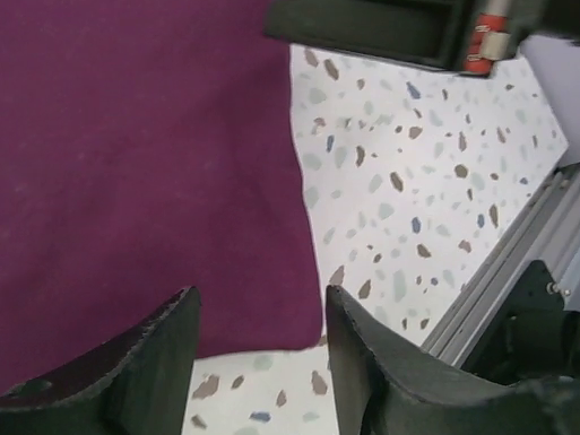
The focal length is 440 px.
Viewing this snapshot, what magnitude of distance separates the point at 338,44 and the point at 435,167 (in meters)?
0.29

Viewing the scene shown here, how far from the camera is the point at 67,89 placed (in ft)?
0.72

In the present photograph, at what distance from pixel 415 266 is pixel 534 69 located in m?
0.36

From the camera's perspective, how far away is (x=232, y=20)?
0.885 ft

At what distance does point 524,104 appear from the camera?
0.55 meters

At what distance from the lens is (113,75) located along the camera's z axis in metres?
0.23

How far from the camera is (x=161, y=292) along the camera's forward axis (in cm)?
23.6

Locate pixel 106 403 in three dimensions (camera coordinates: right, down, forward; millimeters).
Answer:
(-28, 29, 67)

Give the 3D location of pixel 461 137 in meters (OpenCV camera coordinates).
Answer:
(0.187, -0.087, 0.478)

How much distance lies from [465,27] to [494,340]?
366mm

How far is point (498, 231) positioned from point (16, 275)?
1.505 ft

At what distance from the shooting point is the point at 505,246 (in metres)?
0.49

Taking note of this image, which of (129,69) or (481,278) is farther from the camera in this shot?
(481,278)

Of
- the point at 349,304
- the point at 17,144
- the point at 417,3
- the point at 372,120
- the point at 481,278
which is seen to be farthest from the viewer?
the point at 481,278

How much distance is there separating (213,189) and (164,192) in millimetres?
28

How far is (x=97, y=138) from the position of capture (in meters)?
0.23

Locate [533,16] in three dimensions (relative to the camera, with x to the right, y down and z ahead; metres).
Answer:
(0.084, -0.070, 0.152)

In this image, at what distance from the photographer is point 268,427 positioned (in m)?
0.31

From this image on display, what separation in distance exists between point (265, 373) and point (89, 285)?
5.90 inches

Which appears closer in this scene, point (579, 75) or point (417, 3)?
point (417, 3)

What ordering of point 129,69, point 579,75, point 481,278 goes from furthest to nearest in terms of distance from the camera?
point 579,75
point 481,278
point 129,69

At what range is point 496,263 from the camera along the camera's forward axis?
0.48 meters

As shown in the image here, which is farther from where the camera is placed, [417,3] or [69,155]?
[69,155]
